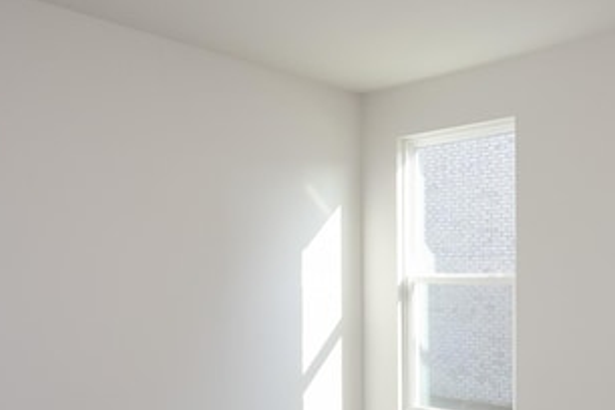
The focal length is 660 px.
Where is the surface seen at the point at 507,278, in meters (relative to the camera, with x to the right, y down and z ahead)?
(1.09, 0.40, 3.42)

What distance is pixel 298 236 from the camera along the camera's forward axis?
3.82 m

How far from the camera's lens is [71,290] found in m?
3.00

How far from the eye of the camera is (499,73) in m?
3.46

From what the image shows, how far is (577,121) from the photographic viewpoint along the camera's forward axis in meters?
3.07

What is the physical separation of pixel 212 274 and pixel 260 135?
2.66 feet

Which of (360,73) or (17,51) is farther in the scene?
(360,73)

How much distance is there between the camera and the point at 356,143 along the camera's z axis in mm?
4206

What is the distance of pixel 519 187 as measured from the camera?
3.31 metres

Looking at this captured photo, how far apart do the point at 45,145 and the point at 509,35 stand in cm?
210

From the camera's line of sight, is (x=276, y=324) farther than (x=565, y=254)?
Yes

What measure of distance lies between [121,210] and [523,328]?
2030 millimetres

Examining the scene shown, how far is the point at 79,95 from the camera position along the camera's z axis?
309 centimetres

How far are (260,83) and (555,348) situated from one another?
6.95ft

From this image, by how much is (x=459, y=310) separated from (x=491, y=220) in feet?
1.88

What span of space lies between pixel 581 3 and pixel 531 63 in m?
0.66

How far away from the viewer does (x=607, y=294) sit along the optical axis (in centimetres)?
288

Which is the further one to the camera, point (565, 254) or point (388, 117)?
point (388, 117)

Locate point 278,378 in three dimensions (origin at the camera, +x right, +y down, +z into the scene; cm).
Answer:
(-15, 97, 365)

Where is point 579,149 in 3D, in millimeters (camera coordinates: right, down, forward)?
(1324, -274, 3052)

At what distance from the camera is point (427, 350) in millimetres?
3868
